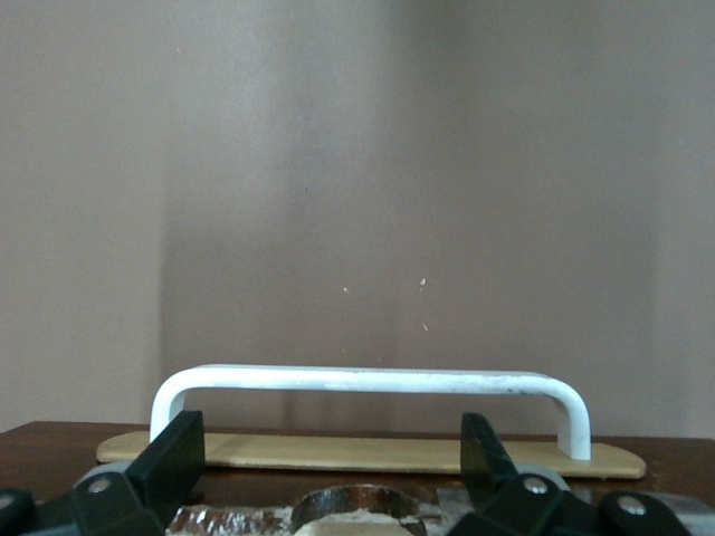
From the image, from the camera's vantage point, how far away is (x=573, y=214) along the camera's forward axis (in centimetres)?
30.8

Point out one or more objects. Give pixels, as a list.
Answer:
- white bar handle (369, 379)

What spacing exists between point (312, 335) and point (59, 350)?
0.187 metres

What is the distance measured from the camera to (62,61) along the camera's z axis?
312 millimetres

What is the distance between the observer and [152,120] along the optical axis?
312mm

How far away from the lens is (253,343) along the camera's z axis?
314mm

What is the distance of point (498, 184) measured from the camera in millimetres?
308

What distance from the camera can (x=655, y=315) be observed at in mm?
308

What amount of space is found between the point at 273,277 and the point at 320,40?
0.173 meters

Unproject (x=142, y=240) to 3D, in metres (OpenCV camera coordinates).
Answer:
(-0.159, -0.023, 0.314)

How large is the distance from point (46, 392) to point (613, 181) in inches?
17.35

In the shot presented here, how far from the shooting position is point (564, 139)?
1.005 feet

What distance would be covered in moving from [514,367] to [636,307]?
97mm

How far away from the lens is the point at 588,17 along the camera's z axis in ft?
0.997

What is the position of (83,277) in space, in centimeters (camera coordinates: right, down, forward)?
(-20.4, 0.3, 31.5)
